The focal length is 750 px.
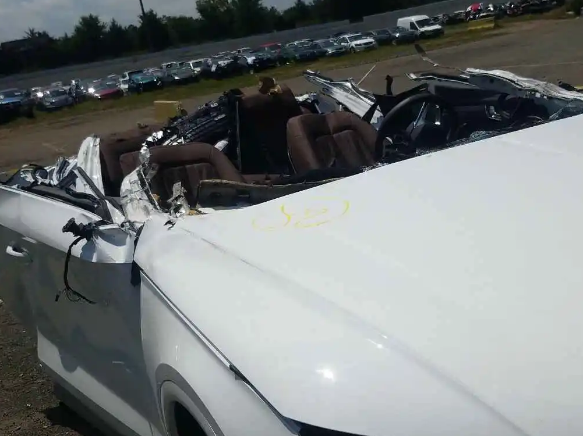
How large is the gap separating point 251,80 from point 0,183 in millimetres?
32596

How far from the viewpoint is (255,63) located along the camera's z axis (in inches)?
1703

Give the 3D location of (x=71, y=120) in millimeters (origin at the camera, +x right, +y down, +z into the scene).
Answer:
(-9769, -4378, 33460)

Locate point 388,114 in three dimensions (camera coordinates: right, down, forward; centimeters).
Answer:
(52, -56, 397)

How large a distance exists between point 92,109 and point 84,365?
35.8 m

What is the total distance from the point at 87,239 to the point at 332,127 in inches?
66.6

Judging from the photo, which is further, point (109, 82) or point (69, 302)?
point (109, 82)

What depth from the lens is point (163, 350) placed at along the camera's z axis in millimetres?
2166

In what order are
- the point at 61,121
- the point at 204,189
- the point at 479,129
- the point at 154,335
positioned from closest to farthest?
1. the point at 154,335
2. the point at 204,189
3. the point at 479,129
4. the point at 61,121

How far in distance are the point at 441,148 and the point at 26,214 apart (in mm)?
1886

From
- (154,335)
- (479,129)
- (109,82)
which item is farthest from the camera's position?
(109,82)

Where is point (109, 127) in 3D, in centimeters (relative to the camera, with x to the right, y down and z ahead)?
(-617, -310, 2544)

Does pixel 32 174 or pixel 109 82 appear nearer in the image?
pixel 32 174

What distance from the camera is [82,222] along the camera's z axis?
287cm

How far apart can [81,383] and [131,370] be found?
2.22 ft

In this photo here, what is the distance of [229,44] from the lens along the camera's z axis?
6670 cm

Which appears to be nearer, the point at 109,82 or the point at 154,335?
the point at 154,335

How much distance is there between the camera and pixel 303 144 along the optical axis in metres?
3.89

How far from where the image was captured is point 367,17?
69.4 metres

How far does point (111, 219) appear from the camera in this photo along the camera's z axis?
114 inches

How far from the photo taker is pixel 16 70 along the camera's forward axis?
7272cm

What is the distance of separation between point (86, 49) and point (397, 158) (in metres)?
77.4

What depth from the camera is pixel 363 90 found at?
492 centimetres
